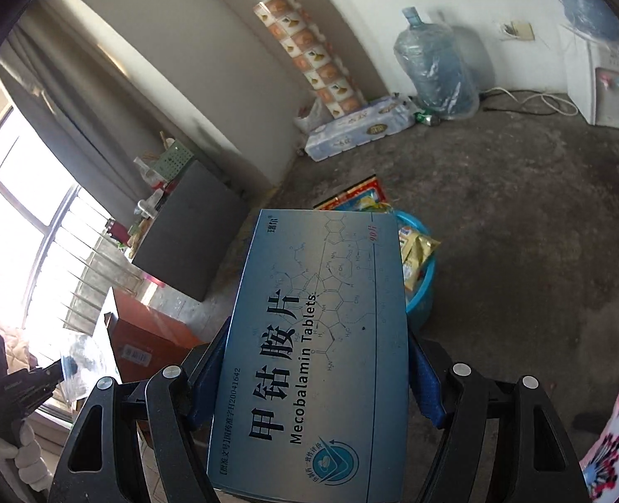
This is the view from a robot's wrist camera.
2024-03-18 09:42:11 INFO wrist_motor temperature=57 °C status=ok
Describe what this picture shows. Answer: A black gripper holds up a blue box of Mecobalamin Tablets in a room with a dark bare floor, a large water bottle, a bin and a curtained window.
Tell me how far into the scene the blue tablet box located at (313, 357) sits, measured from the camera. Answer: 86 mm
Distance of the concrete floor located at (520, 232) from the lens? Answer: 486 mm
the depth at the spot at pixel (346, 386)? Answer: 79 mm
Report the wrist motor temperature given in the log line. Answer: The wrist motor temperature is 57 °C.
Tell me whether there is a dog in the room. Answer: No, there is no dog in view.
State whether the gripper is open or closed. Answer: The gripper is partly open, with its jaws held apart by the item between them.
